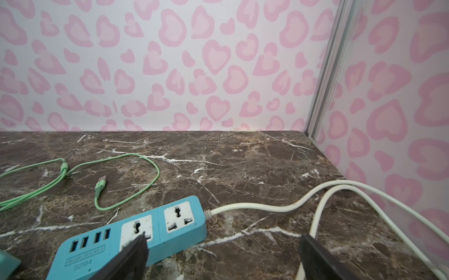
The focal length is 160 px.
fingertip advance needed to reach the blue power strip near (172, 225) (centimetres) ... 6.9
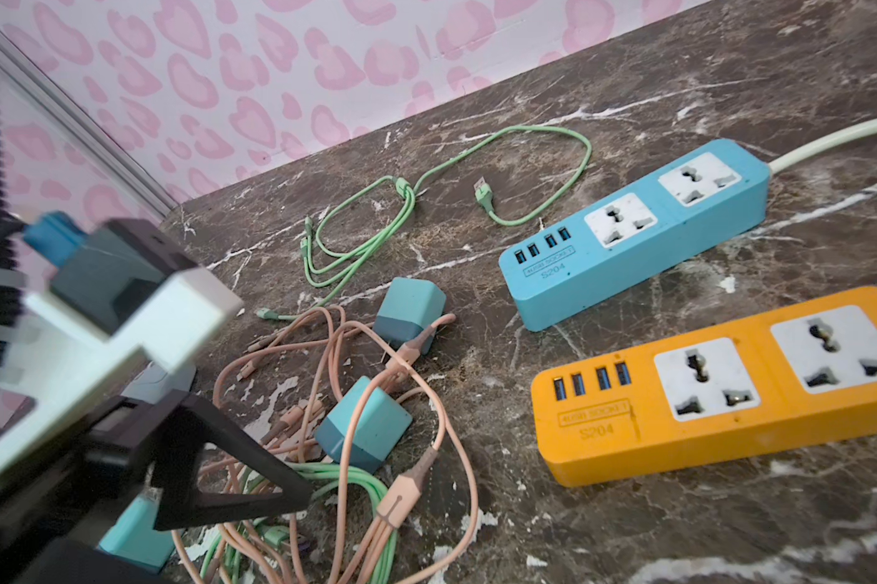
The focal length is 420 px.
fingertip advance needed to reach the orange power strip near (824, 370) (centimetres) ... 8.7
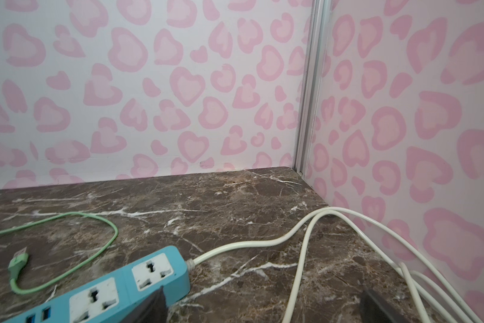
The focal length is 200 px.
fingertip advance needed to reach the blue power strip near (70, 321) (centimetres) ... 3.3
